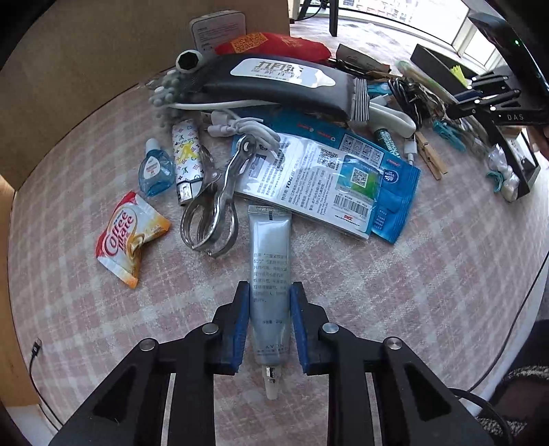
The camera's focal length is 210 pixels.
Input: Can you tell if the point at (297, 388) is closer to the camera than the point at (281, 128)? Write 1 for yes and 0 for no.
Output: 1
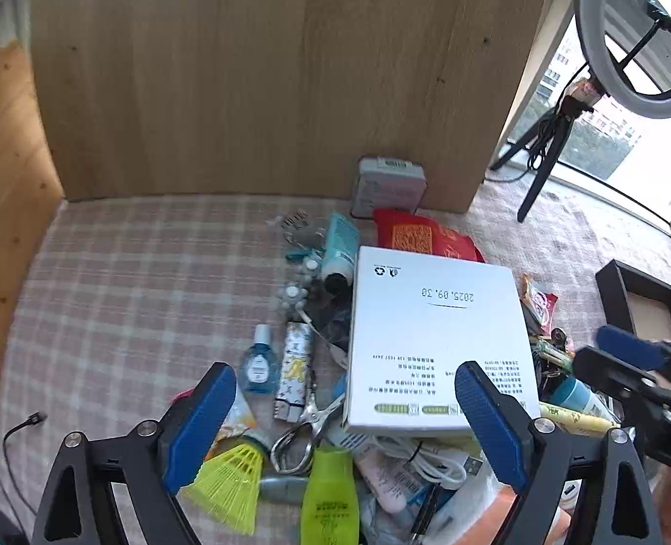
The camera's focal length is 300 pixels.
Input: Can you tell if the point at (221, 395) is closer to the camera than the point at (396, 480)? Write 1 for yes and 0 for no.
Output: 1
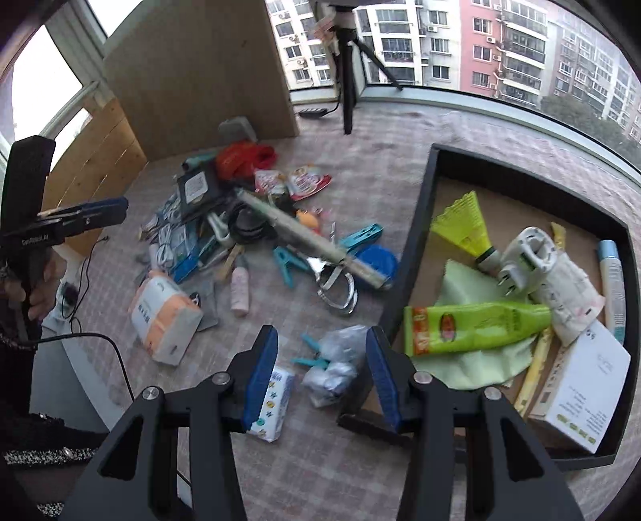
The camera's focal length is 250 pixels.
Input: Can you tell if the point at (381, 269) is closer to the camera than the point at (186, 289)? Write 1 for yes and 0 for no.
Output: 1
